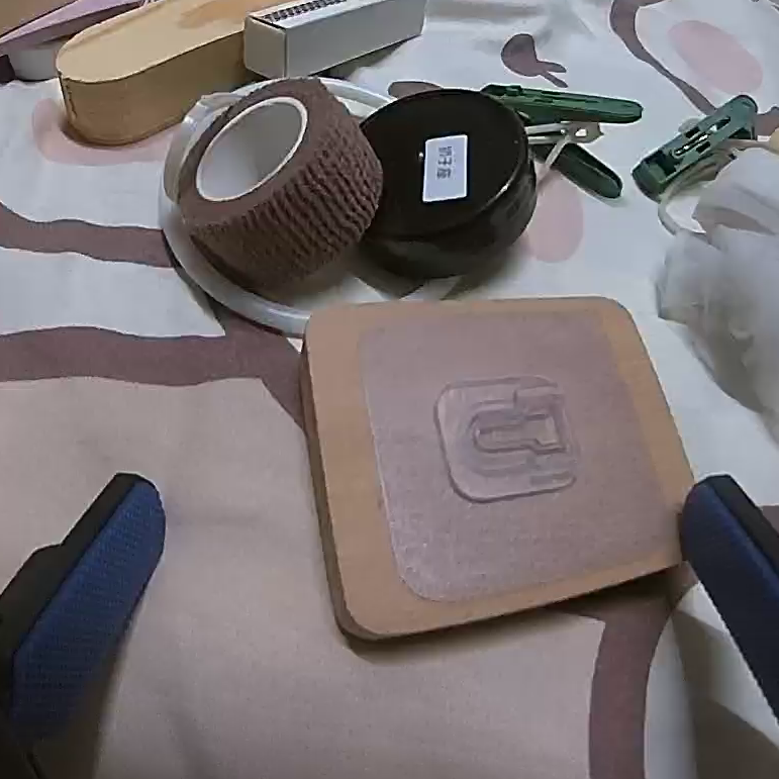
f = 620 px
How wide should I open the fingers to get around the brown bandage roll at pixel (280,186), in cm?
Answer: 4.1 centimeters.
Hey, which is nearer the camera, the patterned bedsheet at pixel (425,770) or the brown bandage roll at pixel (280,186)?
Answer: The patterned bedsheet.
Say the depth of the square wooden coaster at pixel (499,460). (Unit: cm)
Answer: 10.7 centimeters.
